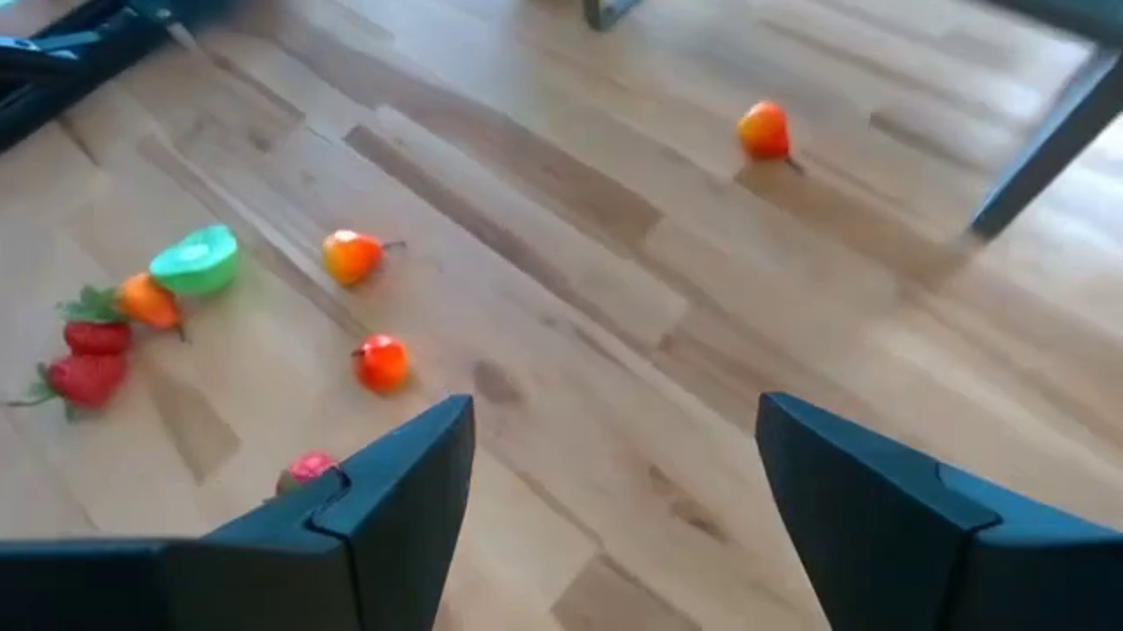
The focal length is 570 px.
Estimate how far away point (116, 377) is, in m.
0.336
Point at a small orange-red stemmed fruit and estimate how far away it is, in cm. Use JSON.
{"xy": [379, 356], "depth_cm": 30.9}
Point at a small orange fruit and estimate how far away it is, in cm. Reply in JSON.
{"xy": [353, 251], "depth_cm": 34.3}
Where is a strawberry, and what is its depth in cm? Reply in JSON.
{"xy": [95, 339], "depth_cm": 33.1}
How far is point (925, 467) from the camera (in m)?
0.074
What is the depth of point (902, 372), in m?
0.300
